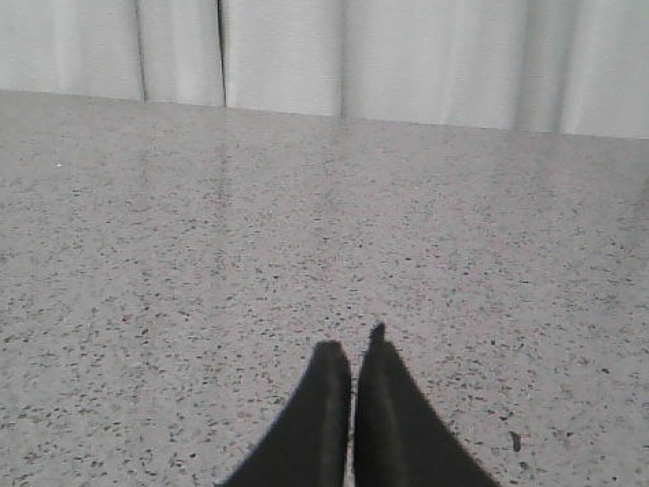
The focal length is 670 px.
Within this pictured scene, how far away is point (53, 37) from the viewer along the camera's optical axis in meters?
0.59

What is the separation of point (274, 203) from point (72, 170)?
0.14 metres

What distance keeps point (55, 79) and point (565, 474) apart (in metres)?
0.55

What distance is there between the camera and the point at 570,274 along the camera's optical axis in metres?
0.35

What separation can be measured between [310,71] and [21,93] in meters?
0.26

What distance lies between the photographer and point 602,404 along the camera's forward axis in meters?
0.25

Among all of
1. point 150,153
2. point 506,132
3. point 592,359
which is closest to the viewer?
point 592,359

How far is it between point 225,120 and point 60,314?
0.30 m

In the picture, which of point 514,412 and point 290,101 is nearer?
point 514,412

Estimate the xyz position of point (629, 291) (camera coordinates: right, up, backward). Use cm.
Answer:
(15.2, -2.4, -33.1)

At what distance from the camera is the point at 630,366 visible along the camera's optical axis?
27.6 cm

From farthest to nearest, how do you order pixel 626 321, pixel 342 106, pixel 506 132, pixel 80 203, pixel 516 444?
pixel 342 106, pixel 506 132, pixel 80 203, pixel 626 321, pixel 516 444

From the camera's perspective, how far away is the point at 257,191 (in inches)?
16.84

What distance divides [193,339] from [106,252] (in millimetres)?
94

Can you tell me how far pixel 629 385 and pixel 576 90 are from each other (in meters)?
0.38

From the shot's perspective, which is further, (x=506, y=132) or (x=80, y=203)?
(x=506, y=132)

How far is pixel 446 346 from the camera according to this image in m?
0.28

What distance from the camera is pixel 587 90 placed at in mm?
571

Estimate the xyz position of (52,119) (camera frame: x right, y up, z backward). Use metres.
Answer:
(-0.218, 0.101, -0.548)

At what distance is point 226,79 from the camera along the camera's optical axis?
0.60 m

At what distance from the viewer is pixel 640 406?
0.25 m

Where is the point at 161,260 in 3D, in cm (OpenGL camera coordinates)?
(-8.1, -0.8, -34.1)

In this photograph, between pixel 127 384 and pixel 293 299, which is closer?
pixel 127 384
